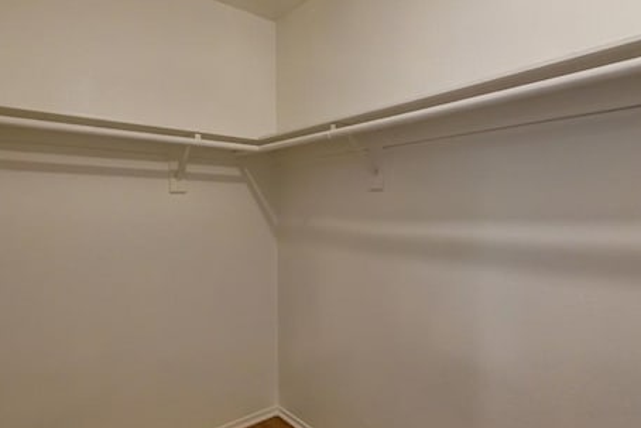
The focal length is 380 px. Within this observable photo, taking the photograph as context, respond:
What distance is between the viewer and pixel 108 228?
174 cm

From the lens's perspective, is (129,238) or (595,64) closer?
(595,64)

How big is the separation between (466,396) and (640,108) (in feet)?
3.48

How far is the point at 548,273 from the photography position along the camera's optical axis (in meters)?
1.13

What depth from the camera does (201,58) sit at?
201 centimetres

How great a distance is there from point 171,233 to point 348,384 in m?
1.15

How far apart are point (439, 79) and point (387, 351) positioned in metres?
1.14

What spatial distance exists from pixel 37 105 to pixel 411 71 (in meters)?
1.51

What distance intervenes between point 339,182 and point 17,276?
4.56 feet

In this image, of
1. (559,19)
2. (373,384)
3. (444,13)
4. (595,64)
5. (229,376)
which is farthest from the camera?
(229,376)

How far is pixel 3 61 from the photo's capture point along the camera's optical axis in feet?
5.00

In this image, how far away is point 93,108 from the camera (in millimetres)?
1708

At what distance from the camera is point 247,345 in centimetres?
218

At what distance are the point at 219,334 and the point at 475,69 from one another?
1.77 metres

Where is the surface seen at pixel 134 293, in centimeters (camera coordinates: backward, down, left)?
(-181, 38, 87)

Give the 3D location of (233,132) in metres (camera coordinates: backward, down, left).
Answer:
(-2.12, -0.45, 0.47)

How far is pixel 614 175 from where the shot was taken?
3.27 ft

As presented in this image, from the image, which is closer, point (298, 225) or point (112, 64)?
point (112, 64)

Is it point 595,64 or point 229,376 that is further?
point 229,376

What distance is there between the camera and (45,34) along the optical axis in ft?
5.27

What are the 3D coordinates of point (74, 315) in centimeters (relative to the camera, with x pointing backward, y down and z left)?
(-166, 44, 105)

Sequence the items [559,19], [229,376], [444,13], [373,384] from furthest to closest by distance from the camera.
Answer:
[229,376] → [373,384] → [444,13] → [559,19]

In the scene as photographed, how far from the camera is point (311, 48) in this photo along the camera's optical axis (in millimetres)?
2032
